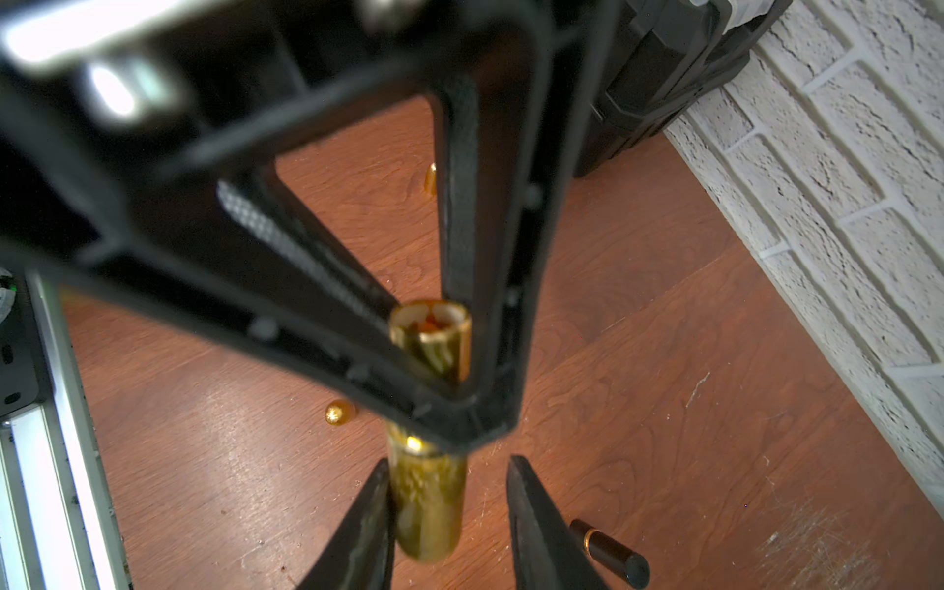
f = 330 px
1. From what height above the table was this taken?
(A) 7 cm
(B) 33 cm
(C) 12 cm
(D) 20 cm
B
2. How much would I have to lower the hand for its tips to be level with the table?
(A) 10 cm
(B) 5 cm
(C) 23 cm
C
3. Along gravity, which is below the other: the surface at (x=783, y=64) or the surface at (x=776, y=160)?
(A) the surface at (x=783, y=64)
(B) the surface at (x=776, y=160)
B
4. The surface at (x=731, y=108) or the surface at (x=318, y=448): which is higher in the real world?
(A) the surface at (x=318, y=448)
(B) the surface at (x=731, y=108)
B
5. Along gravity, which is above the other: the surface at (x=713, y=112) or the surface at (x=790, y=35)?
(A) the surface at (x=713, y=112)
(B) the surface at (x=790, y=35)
B
